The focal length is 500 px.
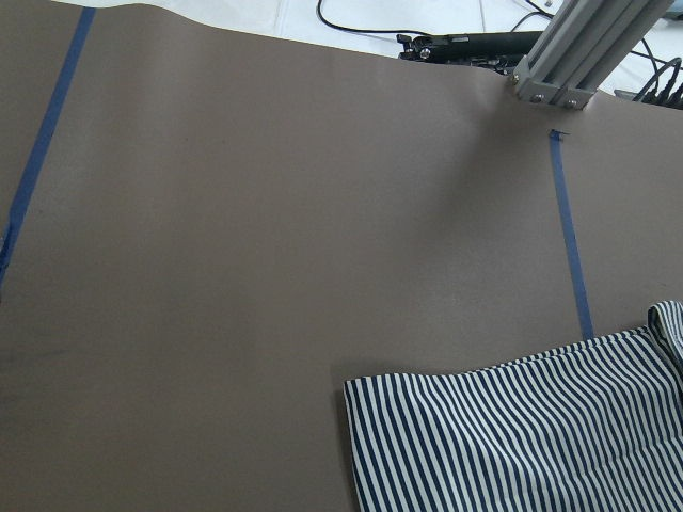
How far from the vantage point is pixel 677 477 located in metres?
0.323

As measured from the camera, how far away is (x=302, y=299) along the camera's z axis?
0.332 meters

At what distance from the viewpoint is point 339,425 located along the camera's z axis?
304 mm

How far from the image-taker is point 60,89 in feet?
1.197

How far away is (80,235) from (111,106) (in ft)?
0.352

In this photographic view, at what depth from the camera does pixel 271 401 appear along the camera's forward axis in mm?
301

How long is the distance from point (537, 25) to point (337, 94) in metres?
0.419

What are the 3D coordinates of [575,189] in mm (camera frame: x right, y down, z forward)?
(196, -58, 417)

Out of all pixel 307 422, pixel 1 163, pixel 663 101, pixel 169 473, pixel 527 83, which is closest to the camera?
pixel 169 473

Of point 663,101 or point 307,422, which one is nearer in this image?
point 307,422

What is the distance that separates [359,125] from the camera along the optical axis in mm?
403

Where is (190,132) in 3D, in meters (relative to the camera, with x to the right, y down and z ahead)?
(-0.113, -0.094, 0.370)

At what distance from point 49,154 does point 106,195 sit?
0.051m

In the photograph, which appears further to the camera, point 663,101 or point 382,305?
point 663,101

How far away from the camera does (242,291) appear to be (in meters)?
0.327

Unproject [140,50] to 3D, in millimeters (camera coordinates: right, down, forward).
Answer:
(-160, -165, 393)

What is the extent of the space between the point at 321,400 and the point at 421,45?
39.8cm

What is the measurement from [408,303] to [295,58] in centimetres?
23.1

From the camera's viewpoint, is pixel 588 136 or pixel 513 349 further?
pixel 588 136

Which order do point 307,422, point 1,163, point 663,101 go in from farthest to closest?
point 663,101, point 1,163, point 307,422

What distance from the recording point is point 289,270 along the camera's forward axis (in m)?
0.339

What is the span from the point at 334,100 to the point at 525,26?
41.0 centimetres

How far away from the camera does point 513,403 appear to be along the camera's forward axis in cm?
32.8
